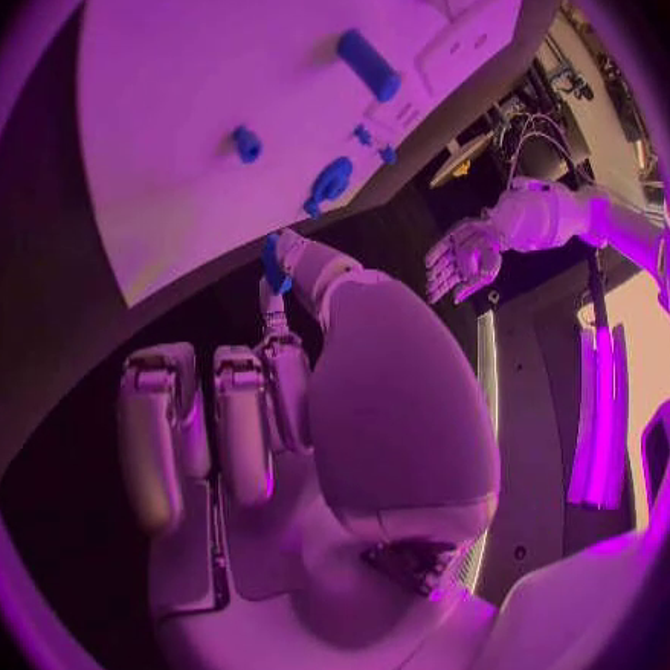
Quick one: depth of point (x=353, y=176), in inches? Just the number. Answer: 11.0
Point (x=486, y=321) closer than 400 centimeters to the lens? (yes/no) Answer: yes
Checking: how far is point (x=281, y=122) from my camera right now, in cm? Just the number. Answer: 9.9
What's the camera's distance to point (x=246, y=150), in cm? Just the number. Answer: 8.1
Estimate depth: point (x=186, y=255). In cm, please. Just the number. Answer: 14.7
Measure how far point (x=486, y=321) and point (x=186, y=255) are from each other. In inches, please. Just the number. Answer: 110.5
